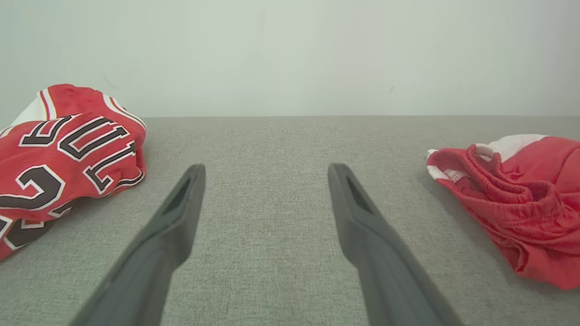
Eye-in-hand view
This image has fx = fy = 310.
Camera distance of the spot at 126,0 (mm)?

519

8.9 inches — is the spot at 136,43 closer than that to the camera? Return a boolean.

False

